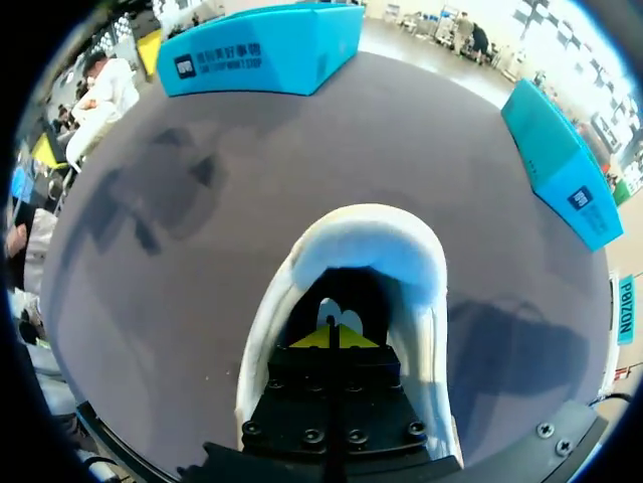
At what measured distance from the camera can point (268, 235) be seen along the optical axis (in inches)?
6.92

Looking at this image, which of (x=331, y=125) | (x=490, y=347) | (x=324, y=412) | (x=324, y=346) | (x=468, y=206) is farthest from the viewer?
(x=331, y=125)

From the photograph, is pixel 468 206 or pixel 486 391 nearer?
pixel 486 391

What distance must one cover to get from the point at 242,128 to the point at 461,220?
286mm

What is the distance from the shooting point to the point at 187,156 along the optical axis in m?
0.203

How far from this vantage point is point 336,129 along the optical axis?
0.229 m

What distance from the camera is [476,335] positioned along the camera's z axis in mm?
158

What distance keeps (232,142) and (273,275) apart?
0.175 m

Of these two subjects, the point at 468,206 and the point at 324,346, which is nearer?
the point at 324,346

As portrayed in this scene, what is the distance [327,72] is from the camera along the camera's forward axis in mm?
260

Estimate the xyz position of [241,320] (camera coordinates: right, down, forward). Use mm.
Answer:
(-75, 58, 149)

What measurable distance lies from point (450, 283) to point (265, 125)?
0.276 meters

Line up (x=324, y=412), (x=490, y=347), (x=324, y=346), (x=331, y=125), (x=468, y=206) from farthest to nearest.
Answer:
(x=331, y=125) > (x=468, y=206) > (x=490, y=347) > (x=324, y=346) > (x=324, y=412)

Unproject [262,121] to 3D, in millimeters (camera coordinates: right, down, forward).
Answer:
(-95, -164, 229)

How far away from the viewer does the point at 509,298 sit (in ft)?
0.570

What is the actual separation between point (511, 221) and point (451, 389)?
22.2 cm

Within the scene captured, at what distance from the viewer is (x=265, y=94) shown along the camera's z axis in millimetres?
256

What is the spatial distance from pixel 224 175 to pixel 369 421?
23.5cm

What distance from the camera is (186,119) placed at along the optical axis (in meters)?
0.232

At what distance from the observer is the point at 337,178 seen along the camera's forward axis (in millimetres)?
202

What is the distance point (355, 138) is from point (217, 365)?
271 mm

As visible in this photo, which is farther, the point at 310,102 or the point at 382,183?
the point at 310,102

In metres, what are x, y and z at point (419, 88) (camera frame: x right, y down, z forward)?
(0.165, -0.315, 0.307)
